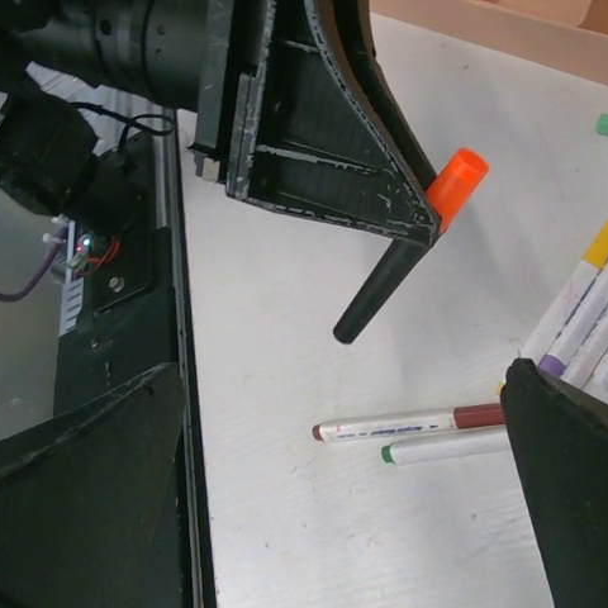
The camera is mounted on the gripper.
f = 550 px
Which of left or right would make the claim 'the orange cap near column 456, row 183 isn't on the gripper's ___' the truth, judging by the camera view?

Left.

Is the claim 'the orange cap near column 456, row 183 is not on the left side of the photo' correct?

Yes.

